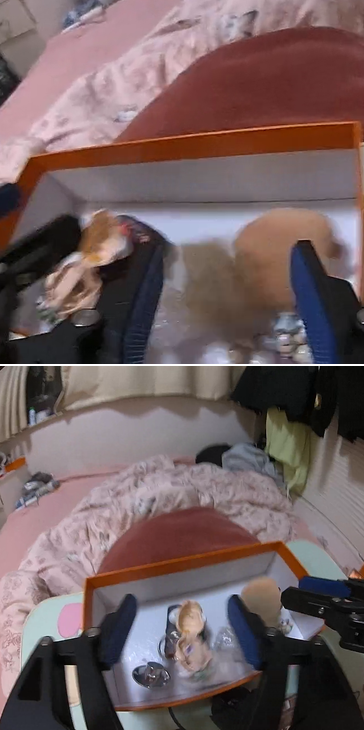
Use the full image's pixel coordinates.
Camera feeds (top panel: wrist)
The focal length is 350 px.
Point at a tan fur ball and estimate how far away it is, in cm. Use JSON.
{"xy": [277, 257], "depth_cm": 17.3}
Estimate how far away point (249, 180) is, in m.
0.21
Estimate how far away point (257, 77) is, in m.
0.30
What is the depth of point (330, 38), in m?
0.32
